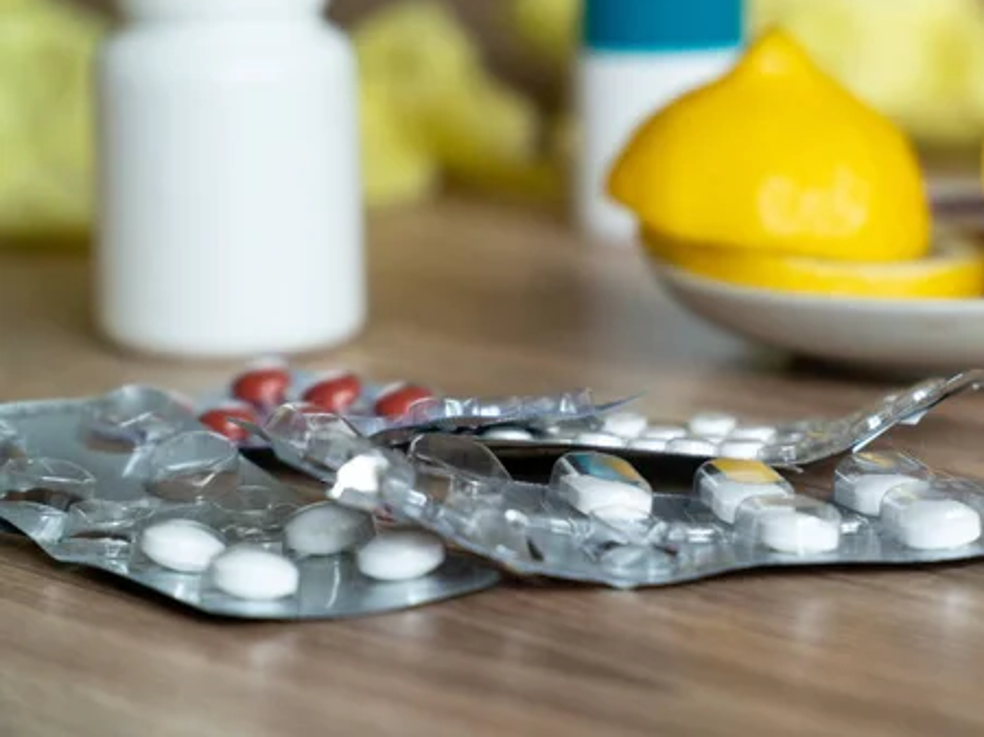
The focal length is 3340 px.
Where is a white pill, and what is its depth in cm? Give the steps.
Position in the image: (604, 495)
Edge pixels: (560, 486), (650, 504)
Size in pixels = √((650 − 560)² + (504 − 486)²) = 92 px
Real size ≈ 1.3 cm
Distance from the camera = focal length × real size ÷ size in pixels = 3340 × 1.3 ÷ 92 = 47.2 cm
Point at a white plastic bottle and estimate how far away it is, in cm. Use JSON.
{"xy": [228, 134], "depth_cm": 60.9}
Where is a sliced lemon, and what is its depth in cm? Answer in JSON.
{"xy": [832, 276], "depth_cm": 57.3}
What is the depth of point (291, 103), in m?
0.61
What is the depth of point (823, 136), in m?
0.59
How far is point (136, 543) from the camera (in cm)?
48.0
